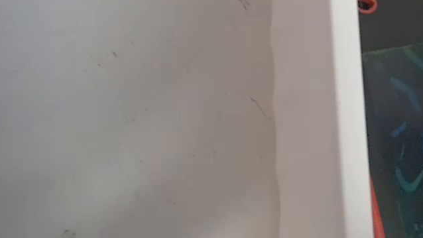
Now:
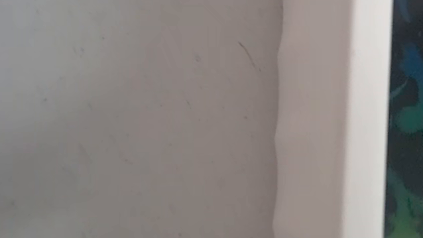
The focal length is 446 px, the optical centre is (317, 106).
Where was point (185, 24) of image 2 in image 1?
[207, 88]
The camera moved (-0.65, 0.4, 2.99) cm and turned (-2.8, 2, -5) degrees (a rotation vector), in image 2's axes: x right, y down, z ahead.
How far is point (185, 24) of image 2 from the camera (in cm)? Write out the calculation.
In image 1: (207, 88)
Lens distortion: small, but non-square pixels can throw off triangulation
Depth ~ 11.5 cm
